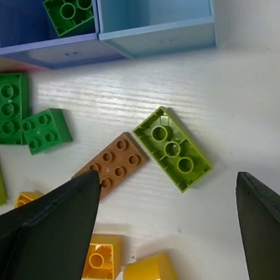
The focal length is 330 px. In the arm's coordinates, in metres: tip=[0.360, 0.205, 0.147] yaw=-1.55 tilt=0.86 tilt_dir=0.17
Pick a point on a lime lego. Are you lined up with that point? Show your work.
Lime lego: at (172, 148)
Where the gripper would land if lowered vertically: (197, 158)
Offset right in the image ≈ -0.021 m
Offset up in the image ≈ 0.008 m
Image right, in the arm's axes = (cos(yaw), sin(yaw)) = (cos(-1.55), sin(-1.55)) = (0.021, -1.000)
Image up, in the arm's axes = (-sin(yaw), cos(yaw)) = (1.000, 0.021)
Move = offset right × image right + offset up × image up = -0.021 × (0.021, -1.000) + 0.008 × (1.000, 0.021) = (0.008, 0.021) m
Goal = tip + move = (0.360, 0.205) + (0.008, 0.021) = (0.368, 0.226) m
Length of the move = √(0.008² + 0.021²) = 0.022 m
Lined up (within 0.02 m)? 0.022 ≥ 0.02, so no
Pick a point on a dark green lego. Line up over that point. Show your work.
Dark green lego: at (69, 7)
Where the gripper would land if lowered vertically: (197, 158)
Offset right in the image ≈ -0.104 m
Offset up in the image ≈ 0.121 m
Image right, in the arm's axes = (cos(yaw), sin(yaw)) = (cos(-1.55), sin(-1.55)) = (0.021, -1.000)
Image up, in the arm's axes = (-sin(yaw), cos(yaw)) = (1.000, 0.021)
Move = offset right × image right + offset up × image up = -0.104 × (0.021, -1.000) + 0.121 × (1.000, 0.021) = (0.119, 0.107) m
Goal = tip + move = (0.360, 0.205) + (0.119, 0.107) = (0.479, 0.312) m
Length of the move = √(0.119² + 0.107²) = 0.160 m
Lined up already (within 0.02 m)? 0.160 ≥ 0.02, so no
